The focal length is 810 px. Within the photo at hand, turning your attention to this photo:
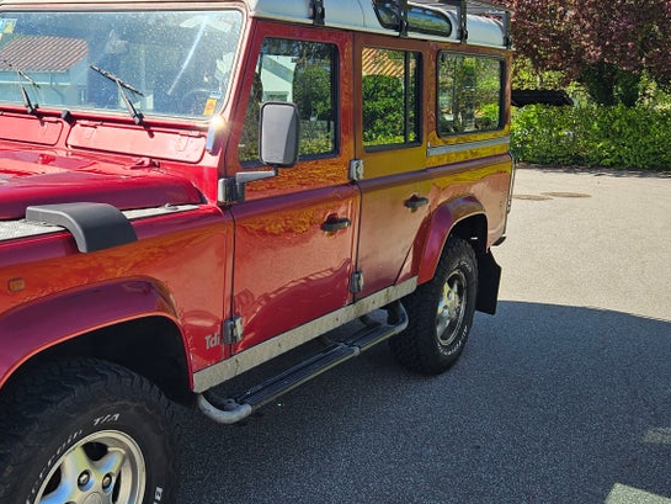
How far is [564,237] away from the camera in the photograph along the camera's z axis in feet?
37.6

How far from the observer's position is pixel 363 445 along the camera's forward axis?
455 cm

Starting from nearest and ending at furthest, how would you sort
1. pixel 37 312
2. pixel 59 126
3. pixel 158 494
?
pixel 37 312, pixel 158 494, pixel 59 126

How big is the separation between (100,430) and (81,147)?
1.46m

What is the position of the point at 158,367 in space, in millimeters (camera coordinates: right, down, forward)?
(-733, 478, 3300)

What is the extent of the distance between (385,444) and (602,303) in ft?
13.4

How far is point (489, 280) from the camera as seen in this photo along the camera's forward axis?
20.5 ft

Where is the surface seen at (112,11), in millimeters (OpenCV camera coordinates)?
(-1064, -1147, 3834)

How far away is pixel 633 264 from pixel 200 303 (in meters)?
7.68

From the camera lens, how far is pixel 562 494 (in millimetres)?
4177

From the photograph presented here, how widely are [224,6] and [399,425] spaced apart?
2604mm

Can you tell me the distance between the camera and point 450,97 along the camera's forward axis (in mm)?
5285

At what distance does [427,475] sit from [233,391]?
50.5 inches

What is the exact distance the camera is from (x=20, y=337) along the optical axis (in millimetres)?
2448

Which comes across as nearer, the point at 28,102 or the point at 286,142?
the point at 286,142

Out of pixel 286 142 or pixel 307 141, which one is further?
pixel 307 141

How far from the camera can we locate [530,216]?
13175 mm

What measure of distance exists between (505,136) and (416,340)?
71.3 inches

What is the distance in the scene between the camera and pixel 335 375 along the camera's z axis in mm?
5597

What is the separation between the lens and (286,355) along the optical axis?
5660 millimetres

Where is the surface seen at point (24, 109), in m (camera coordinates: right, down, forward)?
(-1.53, -0.71, 3.90)

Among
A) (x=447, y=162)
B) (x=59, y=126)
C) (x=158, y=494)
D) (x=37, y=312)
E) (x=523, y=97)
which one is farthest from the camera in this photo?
(x=523, y=97)

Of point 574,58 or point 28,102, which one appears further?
point 574,58
